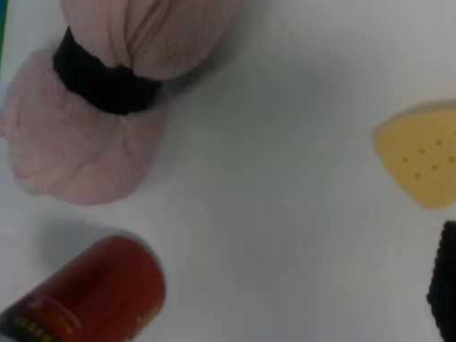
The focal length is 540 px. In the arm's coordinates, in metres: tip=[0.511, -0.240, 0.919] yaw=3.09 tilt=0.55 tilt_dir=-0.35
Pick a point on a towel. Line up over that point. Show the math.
Towel: pixel (127, 8)
Where the gripper would land: (392, 112)
Error right in the picture ≈ -0.102 m
Error up in the picture ≈ 0.053 m
Picture right, in the arm's axes = (cos(yaw), sin(yaw)) = (cos(3.09), sin(3.09)) = (-0.999, 0.052)
Picture up, in the arm's axes = (-sin(yaw), cos(yaw)) = (-0.052, -0.999)
Move = error right · picture right + error up · picture up = -0.102 · (-0.999, 0.052) + 0.053 · (-0.052, -0.999) = (0.099, -0.058) m
Goal = tip + move = (0.511, -0.240) + (0.099, -0.058) = (0.610, -0.298) m
Length of the move = √(0.099² + (-0.058)²) = 0.115 m
Lined up before moving (within 0.02 m)? 0.115 ≥ 0.02, so no
